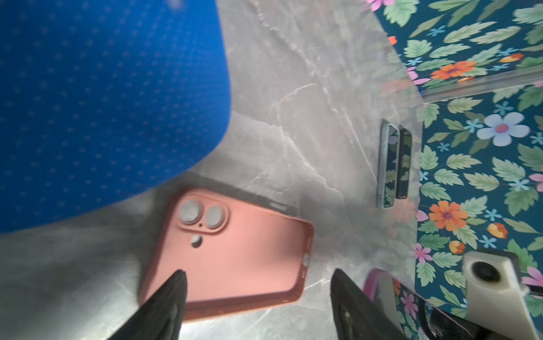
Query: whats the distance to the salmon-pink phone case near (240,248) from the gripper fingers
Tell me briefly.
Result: Estimated at 5.6 cm.
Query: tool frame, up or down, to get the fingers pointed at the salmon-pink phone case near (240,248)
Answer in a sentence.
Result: Go down.
